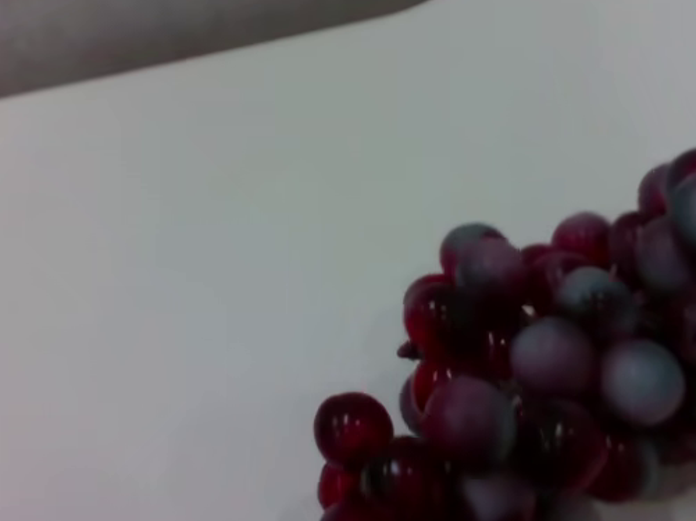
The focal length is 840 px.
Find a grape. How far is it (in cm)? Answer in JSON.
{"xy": [643, 381], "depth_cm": 19.1}
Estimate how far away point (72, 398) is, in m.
0.302
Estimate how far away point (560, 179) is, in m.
0.310
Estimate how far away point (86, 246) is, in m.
0.372
